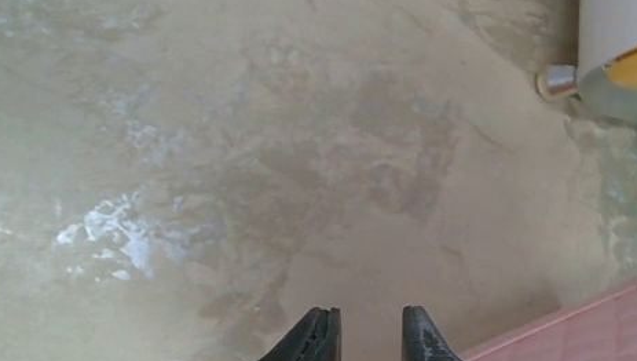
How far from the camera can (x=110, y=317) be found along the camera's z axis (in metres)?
0.318

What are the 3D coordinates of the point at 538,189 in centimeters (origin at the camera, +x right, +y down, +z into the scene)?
(15.2, 0.6, 39.4)

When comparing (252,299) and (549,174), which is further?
(549,174)

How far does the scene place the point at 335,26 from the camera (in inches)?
14.28

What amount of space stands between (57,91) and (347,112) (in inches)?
6.04

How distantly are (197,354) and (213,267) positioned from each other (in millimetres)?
48

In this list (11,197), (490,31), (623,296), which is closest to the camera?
(11,197)

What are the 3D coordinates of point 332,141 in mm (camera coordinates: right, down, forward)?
(9, -23, 356)

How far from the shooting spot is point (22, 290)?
309 millimetres

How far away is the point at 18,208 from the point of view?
311mm

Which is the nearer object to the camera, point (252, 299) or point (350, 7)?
point (252, 299)

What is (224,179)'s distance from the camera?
33.8 centimetres

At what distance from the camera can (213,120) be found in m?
0.339

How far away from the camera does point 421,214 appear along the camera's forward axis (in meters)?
0.369

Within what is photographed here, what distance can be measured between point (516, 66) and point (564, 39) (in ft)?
0.158

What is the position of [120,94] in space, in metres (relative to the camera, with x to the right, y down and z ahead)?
(-0.101, -0.044, 0.328)

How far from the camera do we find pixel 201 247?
0.332 meters

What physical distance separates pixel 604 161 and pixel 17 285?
0.376 m

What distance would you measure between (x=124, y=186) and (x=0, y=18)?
9.8 cm

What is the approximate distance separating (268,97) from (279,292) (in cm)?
11.2

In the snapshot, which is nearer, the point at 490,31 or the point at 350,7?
the point at 350,7

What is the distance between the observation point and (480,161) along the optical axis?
38.3 cm

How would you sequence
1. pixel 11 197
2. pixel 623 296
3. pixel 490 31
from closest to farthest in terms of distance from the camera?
pixel 11 197, pixel 623 296, pixel 490 31
